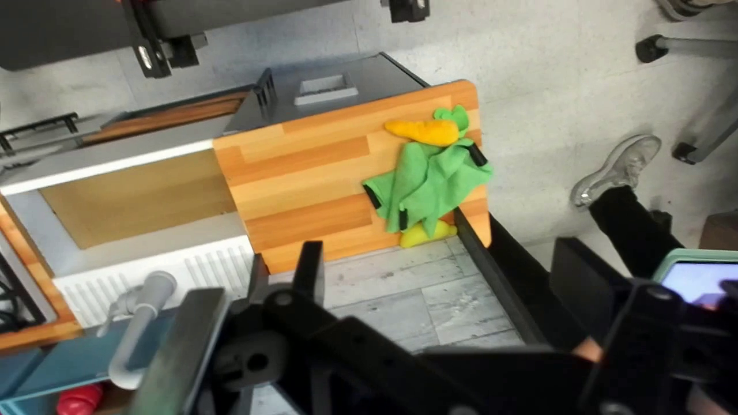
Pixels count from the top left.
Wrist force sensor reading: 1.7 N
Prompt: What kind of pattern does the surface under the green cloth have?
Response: Wood planks in lighter and darker tones

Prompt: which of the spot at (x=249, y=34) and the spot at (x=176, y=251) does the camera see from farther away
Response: spot at (x=249, y=34)

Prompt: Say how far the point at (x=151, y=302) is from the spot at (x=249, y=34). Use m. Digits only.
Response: 0.728

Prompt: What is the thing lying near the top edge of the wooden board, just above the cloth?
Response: It looks like a toy carrot with a green top.

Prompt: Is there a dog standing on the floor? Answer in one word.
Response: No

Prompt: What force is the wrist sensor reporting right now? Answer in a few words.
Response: 1.7 N

